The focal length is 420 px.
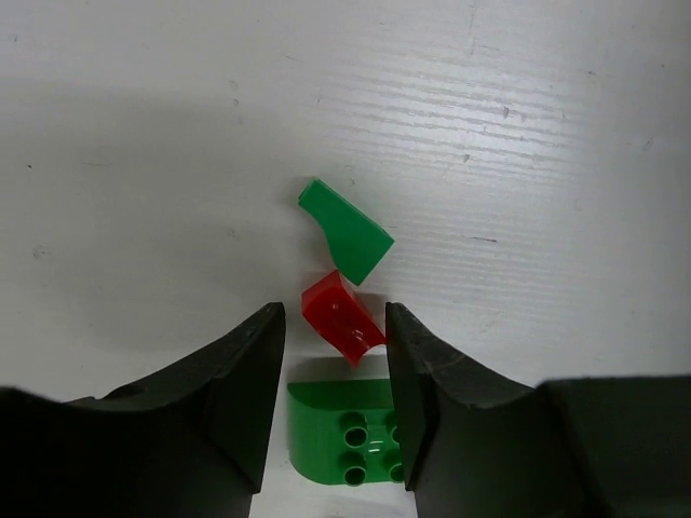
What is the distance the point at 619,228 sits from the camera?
156mm

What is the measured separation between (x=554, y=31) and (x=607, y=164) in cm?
4.9

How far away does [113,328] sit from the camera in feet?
0.479

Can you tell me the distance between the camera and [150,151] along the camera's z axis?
0.435ft

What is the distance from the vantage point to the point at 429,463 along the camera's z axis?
6.7 cm

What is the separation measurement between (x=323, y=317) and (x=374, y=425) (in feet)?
0.139

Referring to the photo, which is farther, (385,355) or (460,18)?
(385,355)

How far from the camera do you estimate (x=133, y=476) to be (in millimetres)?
55

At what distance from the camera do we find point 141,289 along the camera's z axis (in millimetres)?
143

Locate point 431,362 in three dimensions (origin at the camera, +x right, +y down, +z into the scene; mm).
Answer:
(17, 20, 89)

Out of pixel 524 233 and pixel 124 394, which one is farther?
pixel 524 233

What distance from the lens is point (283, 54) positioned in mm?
129

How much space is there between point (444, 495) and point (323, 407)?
7.9cm

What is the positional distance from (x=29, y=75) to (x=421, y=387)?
5.57 inches

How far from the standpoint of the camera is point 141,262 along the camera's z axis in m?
0.141

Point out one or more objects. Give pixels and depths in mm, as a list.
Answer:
- green studded lego (343,442): 143 mm
- small red lego (342,317): 139 mm

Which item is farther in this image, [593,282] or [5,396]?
[593,282]

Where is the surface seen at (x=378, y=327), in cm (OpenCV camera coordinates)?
(1.0, 2.1, 14.4)
